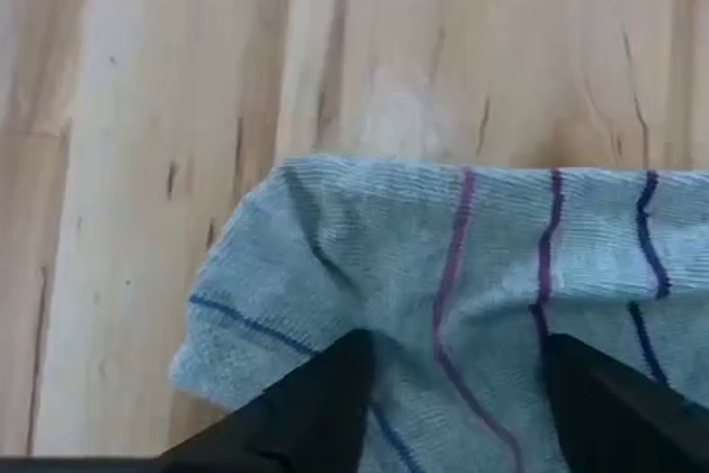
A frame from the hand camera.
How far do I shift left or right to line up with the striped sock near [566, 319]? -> Right by 2.2 centimeters
